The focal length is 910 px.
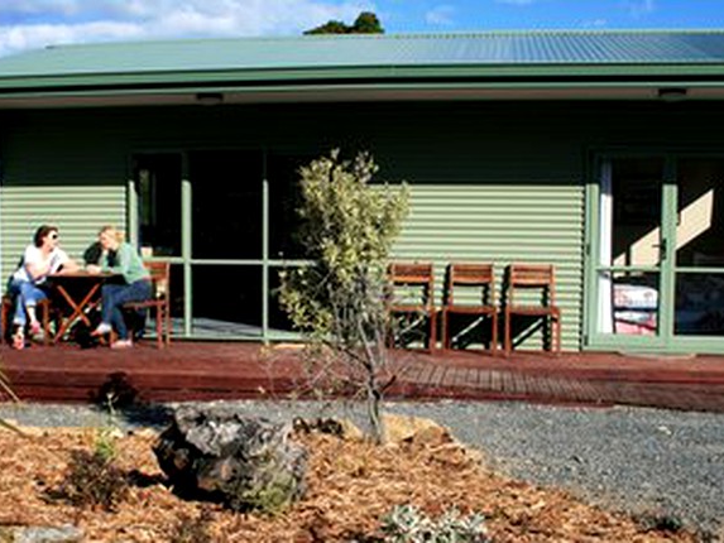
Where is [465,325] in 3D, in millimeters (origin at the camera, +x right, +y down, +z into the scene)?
(1035, 538, 9195)

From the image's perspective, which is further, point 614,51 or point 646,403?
point 614,51

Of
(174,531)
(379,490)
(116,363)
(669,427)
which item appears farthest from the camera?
(116,363)

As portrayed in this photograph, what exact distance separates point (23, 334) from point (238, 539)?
596 cm

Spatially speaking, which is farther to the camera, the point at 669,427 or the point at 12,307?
the point at 12,307

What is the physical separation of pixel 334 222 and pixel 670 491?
7.34 ft

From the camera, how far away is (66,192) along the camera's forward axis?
9583 mm

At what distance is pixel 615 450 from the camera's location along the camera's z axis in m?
5.82

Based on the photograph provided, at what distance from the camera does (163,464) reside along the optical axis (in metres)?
4.13

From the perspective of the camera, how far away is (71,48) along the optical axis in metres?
11.9

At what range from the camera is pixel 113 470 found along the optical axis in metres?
4.07

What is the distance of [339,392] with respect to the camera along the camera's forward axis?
257 inches

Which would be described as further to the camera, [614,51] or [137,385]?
[614,51]

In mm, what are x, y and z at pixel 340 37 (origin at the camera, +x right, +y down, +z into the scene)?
(-295, -3207, 12485)

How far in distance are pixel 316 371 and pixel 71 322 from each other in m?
3.45

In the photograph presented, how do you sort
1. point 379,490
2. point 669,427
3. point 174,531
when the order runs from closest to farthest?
point 174,531 < point 379,490 < point 669,427

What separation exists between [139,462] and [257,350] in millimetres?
4110

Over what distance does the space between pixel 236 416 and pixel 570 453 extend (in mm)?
2434

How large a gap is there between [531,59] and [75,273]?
4.69m

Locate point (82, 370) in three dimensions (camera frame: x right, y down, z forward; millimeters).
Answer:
(-2311, 821, 7450)

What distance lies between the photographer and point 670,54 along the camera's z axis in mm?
8525

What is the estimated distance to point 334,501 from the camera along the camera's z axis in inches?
161

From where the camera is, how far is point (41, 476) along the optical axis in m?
4.39
